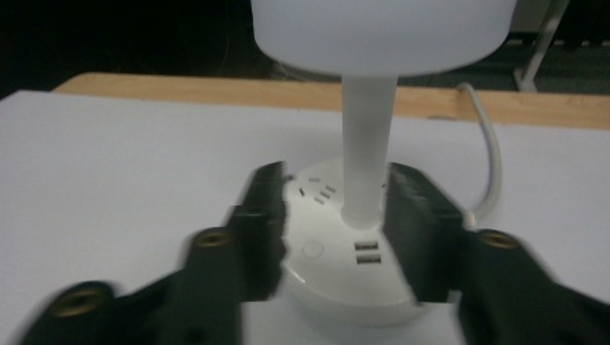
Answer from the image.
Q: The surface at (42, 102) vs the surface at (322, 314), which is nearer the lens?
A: The surface at (322, 314).
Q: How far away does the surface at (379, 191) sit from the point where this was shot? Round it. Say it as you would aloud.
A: Eighteen centimetres.
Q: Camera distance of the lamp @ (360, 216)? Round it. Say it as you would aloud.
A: Eighteen centimetres.
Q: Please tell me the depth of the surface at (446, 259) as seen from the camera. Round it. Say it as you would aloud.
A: Seven centimetres.
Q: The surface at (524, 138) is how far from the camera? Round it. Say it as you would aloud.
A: Twenty-eight centimetres.
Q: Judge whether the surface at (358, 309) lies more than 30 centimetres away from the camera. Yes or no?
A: No.
